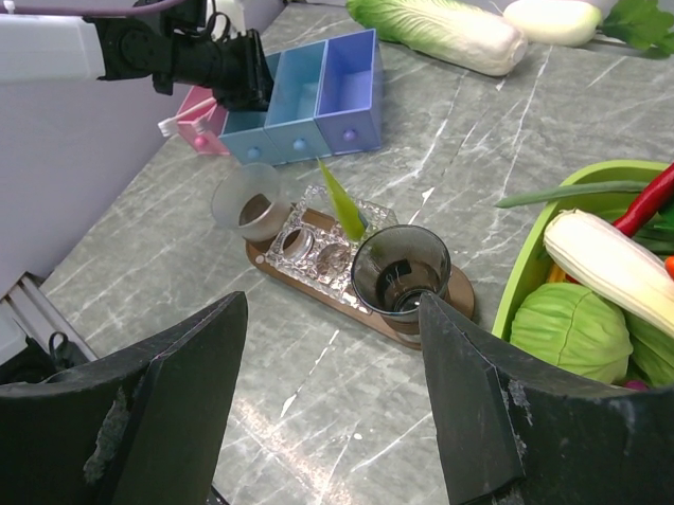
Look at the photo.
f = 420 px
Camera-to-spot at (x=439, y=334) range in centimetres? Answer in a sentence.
The spot at (x=439, y=334) is at a depth of 11.7 cm.
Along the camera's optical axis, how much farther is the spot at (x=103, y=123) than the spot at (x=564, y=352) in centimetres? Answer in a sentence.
From the viewpoint, the spot at (x=103, y=123) is farther than the spot at (x=564, y=352) by approximately 40.6 cm.
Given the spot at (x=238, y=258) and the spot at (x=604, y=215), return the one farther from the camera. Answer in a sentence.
For the spot at (x=238, y=258) versus the spot at (x=604, y=215), the deeper object is the spot at (x=238, y=258).
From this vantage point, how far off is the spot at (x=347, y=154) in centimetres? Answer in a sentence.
The camera sees the spot at (x=347, y=154) at a depth of 60.1 cm.
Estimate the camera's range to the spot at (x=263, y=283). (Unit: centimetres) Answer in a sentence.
The spot at (x=263, y=283) is at a depth of 54.9 cm.
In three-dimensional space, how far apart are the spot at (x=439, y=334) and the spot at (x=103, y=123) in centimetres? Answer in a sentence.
As the crow flies, the spot at (x=439, y=334) to the spot at (x=103, y=123) is 77.3 cm.
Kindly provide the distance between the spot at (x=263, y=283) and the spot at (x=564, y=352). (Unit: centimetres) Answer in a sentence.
The actual distance between the spot at (x=263, y=283) and the spot at (x=564, y=352) is close to 36.1 cm.
